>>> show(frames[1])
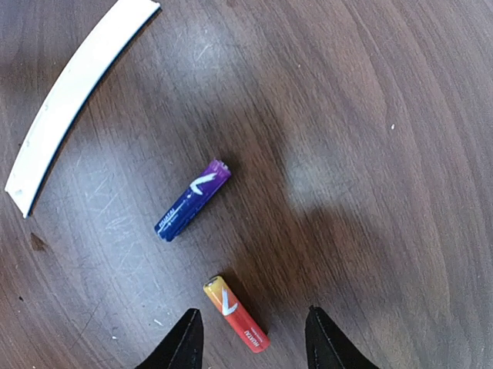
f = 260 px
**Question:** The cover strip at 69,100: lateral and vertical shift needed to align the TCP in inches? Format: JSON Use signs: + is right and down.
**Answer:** {"right_in": -4.1, "down_in": -3.2}

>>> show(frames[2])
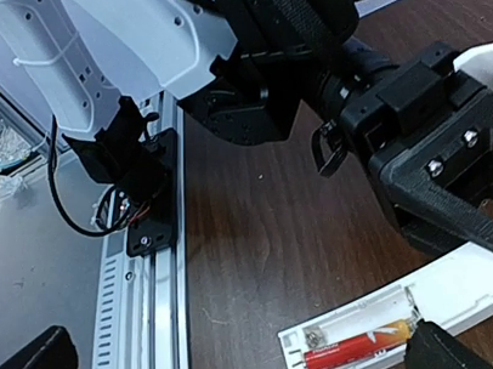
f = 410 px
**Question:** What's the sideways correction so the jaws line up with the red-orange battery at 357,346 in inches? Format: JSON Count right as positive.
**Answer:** {"right_in": 1.8}

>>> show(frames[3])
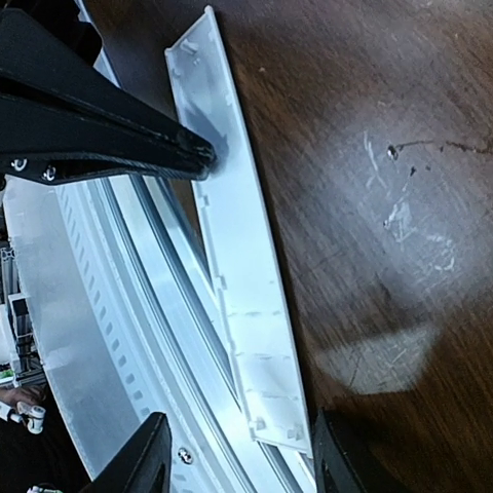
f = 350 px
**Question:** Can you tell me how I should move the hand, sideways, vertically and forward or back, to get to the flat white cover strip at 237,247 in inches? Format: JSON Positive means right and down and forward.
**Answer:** {"right_in": -0.1, "down_in": -1.7, "forward_in": 1.4}

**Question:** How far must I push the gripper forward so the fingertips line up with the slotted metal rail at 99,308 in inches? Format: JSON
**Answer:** {"estimate_in": 4.5}

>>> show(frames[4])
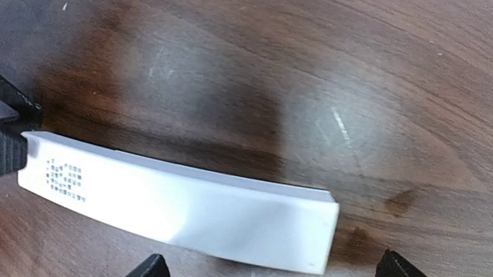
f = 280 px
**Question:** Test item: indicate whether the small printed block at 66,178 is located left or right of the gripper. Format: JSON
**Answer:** {"estimate": "left"}

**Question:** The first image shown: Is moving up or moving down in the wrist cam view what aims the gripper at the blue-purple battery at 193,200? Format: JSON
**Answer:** {"estimate": "up"}

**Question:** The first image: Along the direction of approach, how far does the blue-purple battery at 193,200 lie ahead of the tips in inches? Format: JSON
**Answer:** {"estimate_in": 1.3}

